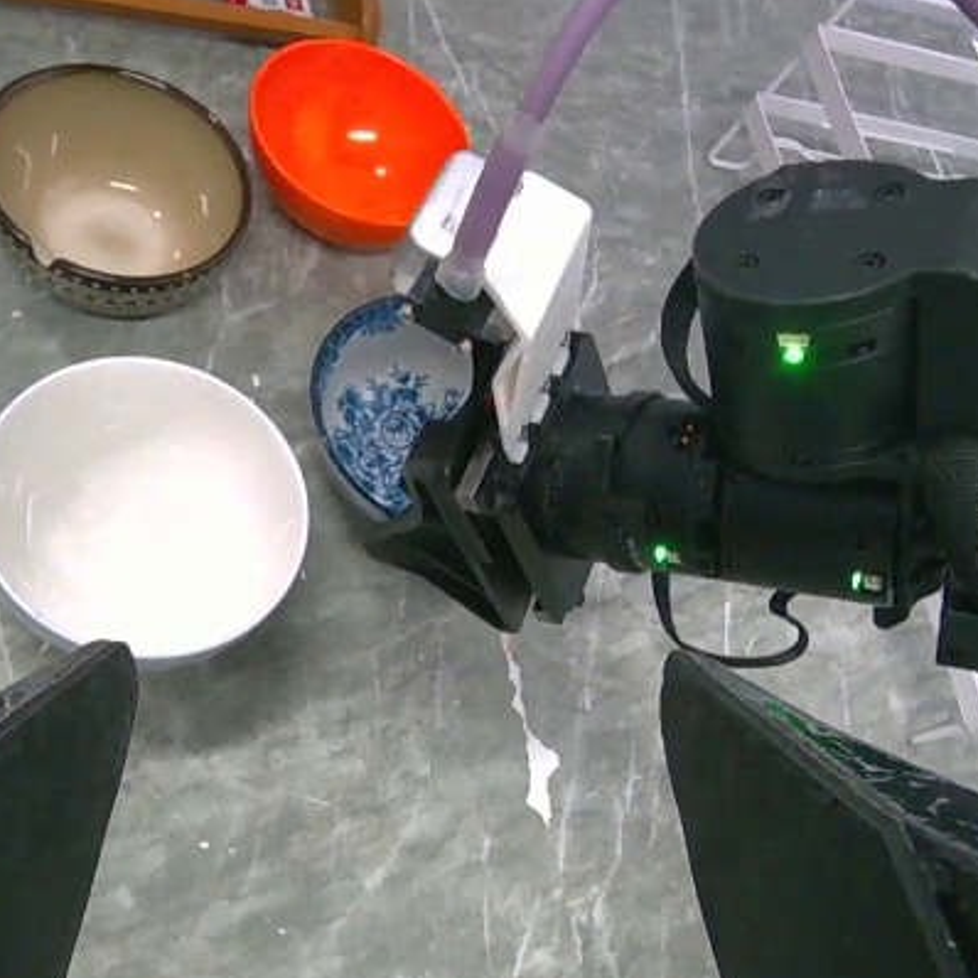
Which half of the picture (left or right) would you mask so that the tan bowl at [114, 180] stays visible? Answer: right
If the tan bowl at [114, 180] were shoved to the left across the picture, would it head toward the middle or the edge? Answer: the edge
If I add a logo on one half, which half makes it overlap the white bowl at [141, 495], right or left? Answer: left
